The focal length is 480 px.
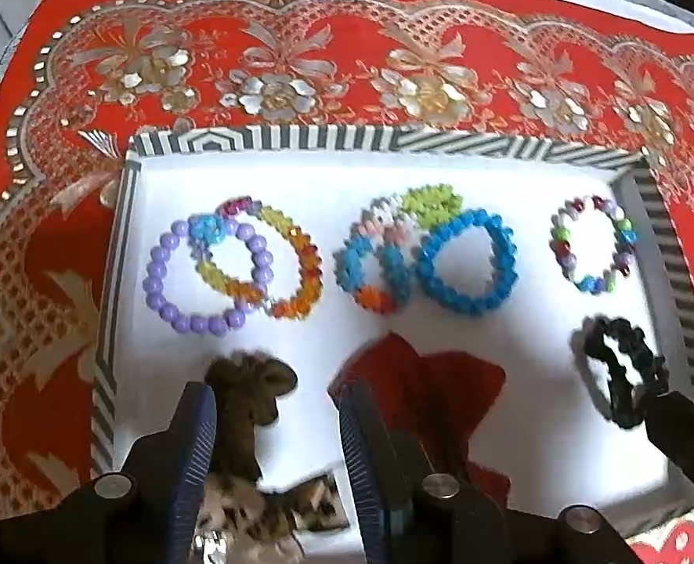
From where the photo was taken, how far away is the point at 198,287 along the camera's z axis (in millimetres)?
242

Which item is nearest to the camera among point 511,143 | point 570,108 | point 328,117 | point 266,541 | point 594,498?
point 266,541

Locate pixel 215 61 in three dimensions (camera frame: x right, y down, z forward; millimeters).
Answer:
(-91, -158, 309)

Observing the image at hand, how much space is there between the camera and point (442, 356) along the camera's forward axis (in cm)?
23.4

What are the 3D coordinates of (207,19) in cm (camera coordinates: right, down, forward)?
(-10.5, -20.7, 32.8)

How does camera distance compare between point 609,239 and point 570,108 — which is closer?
point 609,239

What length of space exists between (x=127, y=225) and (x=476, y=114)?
0.241 meters

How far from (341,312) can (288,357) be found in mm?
36

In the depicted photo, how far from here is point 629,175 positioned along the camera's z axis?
29.1 centimetres

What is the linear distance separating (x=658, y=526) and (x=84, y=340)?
351 millimetres

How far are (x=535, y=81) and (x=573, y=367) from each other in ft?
0.746

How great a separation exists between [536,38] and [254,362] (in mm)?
363

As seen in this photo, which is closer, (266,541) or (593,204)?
(266,541)

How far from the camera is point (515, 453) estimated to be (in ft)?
0.755

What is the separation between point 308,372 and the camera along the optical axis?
234 mm

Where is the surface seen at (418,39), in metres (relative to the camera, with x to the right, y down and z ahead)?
(0.061, -0.189, 0.343)

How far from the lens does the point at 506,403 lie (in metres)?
0.240

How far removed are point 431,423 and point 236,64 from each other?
0.265m

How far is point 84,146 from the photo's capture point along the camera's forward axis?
270 millimetres

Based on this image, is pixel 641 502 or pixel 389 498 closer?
pixel 389 498

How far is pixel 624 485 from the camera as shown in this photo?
9.06 inches

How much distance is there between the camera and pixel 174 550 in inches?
2.66

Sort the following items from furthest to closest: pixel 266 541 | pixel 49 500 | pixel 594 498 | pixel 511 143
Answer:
pixel 511 143, pixel 594 498, pixel 49 500, pixel 266 541
